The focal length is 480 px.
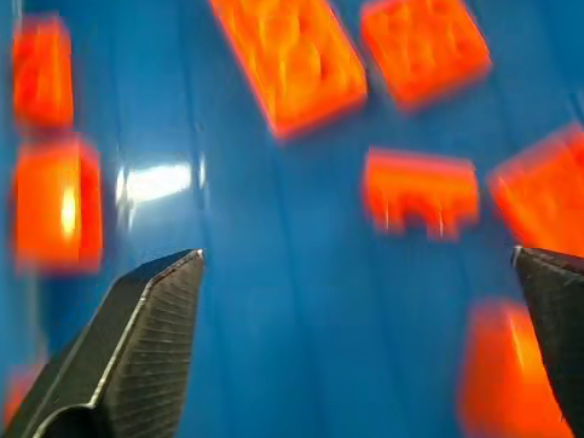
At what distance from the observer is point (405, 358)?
140 millimetres

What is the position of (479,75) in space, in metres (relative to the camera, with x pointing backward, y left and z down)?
(-0.160, -0.062, -0.048)

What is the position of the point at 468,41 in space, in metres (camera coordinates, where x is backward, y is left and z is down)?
(-0.158, -0.058, -0.058)

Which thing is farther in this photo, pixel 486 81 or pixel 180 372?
pixel 486 81

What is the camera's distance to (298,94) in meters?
0.155

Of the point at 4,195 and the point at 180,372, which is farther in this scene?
the point at 4,195

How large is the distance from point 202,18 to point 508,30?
107 millimetres

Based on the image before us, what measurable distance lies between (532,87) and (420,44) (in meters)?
0.040

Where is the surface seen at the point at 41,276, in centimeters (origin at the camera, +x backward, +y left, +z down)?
(-14.5, 7.7, 1.8)

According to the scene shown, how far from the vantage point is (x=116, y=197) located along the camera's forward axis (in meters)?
0.156

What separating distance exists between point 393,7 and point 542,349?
12.0 cm

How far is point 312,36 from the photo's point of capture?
0.519 ft

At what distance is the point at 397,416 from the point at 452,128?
0.299 ft

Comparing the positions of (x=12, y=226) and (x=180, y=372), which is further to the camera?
(x=12, y=226)

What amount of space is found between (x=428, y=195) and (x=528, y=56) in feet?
0.207

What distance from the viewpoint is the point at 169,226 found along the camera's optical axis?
15.5 centimetres

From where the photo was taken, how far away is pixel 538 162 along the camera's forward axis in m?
0.143

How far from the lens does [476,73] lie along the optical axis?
0.159 meters

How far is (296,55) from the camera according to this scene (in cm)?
15.7

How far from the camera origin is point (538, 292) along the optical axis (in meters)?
0.093

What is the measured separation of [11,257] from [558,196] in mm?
158
